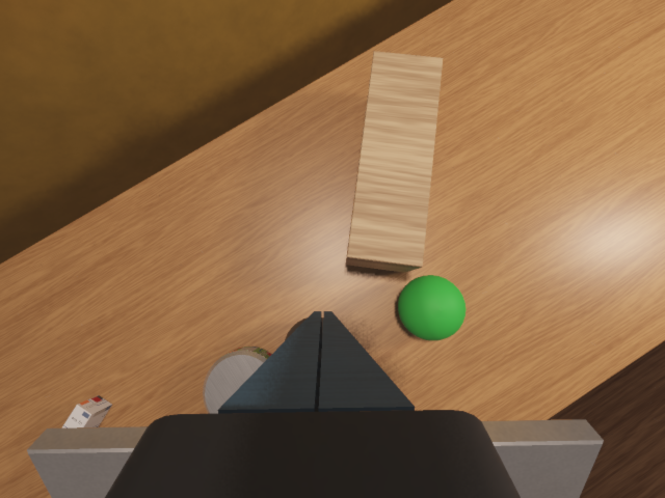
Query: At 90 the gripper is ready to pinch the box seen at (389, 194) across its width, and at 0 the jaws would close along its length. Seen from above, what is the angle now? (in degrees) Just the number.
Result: 81
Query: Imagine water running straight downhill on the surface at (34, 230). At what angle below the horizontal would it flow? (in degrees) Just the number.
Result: 90
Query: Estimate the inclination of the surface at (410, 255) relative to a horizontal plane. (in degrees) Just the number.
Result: 0
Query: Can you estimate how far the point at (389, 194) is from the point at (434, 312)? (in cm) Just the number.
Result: 12.5
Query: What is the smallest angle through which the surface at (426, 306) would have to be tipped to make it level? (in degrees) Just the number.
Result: 23
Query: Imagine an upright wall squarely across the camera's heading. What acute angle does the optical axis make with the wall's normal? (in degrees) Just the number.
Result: 82
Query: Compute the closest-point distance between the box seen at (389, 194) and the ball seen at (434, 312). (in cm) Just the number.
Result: 1.0
